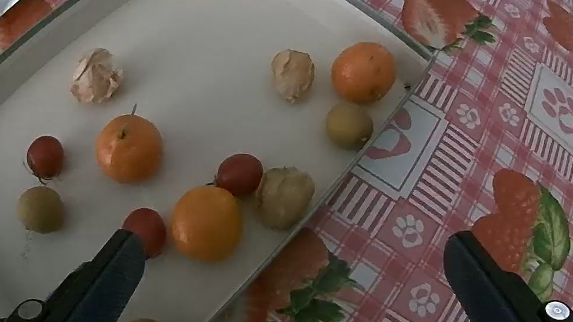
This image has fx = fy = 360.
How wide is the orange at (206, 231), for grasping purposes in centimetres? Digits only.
3

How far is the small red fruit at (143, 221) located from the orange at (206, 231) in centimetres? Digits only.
3

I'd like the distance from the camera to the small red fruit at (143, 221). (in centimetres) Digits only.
16

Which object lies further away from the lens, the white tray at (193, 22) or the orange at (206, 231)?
white tray

